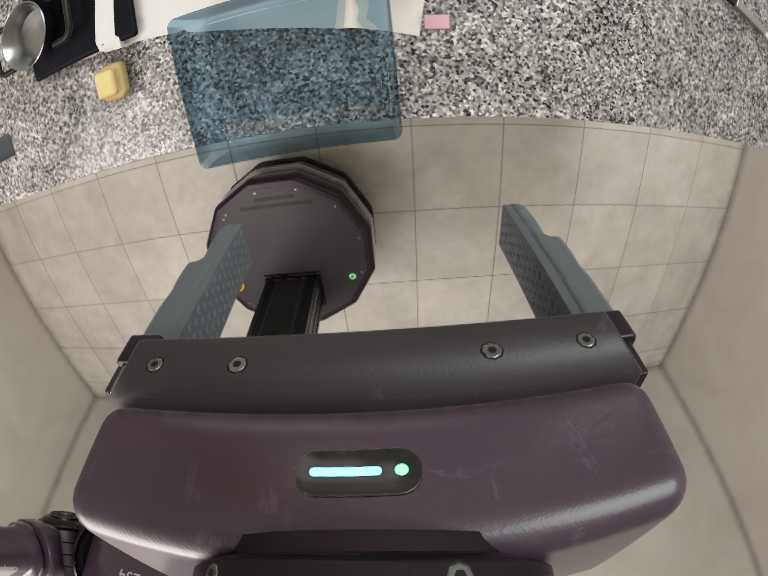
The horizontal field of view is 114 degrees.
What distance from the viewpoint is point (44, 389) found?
5.064 feet

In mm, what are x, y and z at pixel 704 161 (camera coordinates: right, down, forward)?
(1333, -526, 1155)

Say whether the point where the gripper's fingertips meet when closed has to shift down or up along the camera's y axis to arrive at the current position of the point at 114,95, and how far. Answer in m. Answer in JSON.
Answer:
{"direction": "up", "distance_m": 0.219}

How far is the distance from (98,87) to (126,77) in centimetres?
4.0

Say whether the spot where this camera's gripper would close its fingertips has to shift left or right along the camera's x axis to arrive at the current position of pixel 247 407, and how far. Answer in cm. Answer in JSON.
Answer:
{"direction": "left", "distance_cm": 2.0}

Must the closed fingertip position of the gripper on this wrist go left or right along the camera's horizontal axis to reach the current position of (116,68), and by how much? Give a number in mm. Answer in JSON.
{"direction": "left", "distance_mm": 330}

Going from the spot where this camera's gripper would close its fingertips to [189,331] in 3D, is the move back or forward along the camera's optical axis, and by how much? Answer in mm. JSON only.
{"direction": "back", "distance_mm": 55}

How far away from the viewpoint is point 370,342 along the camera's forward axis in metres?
0.076

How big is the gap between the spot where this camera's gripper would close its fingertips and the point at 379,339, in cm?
9.2

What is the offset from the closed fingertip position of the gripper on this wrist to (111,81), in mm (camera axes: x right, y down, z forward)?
(-331, -231, 183)

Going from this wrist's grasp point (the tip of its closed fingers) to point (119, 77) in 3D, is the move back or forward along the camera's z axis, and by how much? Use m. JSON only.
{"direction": "forward", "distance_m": 0.193}

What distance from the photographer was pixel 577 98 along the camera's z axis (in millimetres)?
414

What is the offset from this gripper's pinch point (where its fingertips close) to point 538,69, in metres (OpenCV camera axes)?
(0.194, -0.244, 0.233)

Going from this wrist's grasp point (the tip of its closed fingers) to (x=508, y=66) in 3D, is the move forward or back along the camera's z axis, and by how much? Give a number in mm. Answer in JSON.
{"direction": "forward", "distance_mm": 233}

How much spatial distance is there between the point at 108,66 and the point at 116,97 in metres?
0.045

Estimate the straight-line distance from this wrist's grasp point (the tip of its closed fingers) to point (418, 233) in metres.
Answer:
1.227

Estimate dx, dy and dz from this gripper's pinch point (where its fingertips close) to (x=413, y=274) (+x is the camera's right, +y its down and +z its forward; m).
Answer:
(0.118, -0.028, 1.315)

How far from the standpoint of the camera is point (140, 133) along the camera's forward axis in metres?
0.424

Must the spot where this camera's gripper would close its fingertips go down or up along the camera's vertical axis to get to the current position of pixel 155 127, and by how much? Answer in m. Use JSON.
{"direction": "up", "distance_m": 0.190}

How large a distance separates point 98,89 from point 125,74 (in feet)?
0.132
